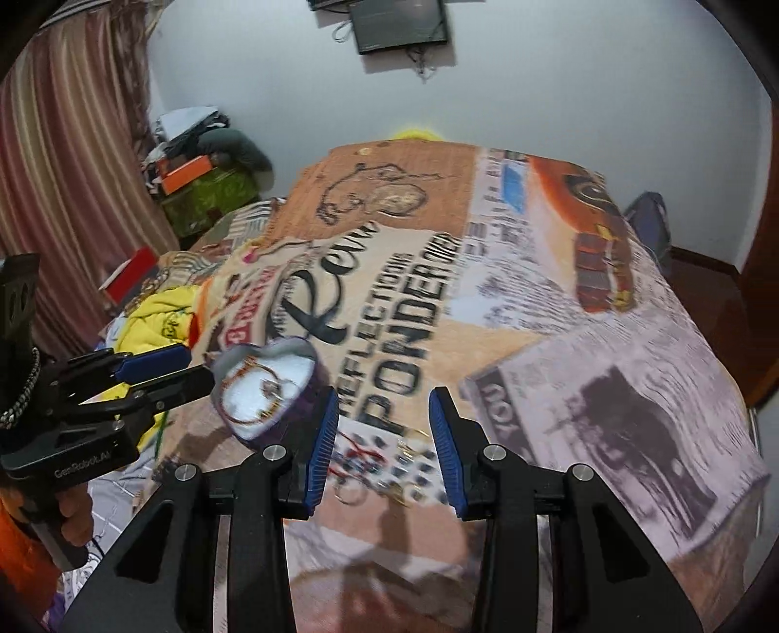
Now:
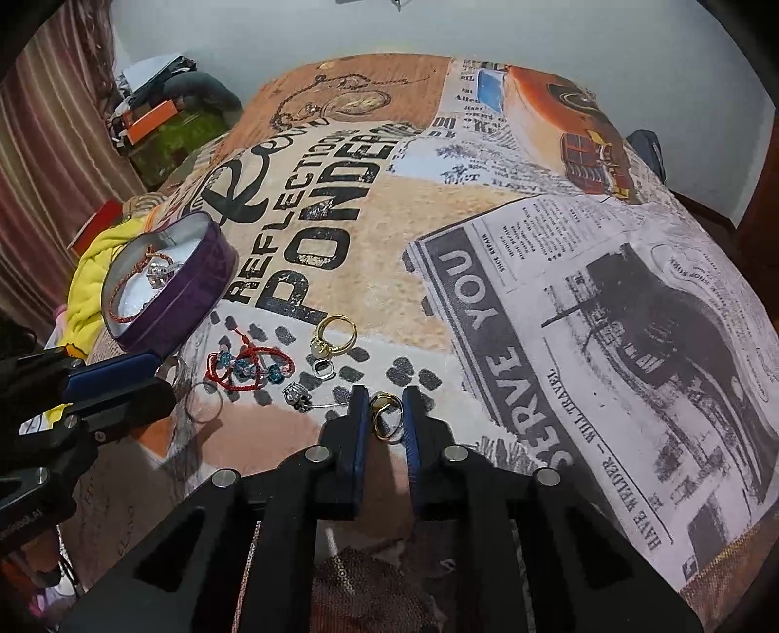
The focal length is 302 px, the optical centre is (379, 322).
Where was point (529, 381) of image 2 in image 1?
hidden
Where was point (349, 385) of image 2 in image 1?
[425, 474]
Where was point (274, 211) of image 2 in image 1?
[356, 338]
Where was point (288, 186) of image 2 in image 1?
[365, 316]
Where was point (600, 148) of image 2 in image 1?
[607, 245]
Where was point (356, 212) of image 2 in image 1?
[424, 352]
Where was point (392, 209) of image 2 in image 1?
[450, 351]
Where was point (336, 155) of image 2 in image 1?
[403, 291]
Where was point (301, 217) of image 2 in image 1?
[381, 349]
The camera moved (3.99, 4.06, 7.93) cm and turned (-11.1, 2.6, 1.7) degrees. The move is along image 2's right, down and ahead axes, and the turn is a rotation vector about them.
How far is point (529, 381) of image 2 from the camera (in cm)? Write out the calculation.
In image 1: hidden, so can't triangulate
Estimated depth ≈ 12.4 cm
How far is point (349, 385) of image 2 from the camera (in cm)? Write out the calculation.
In image 1: (425, 474)
Lens distortion: too large to triangulate
Estimated depth ≈ 13.4 cm
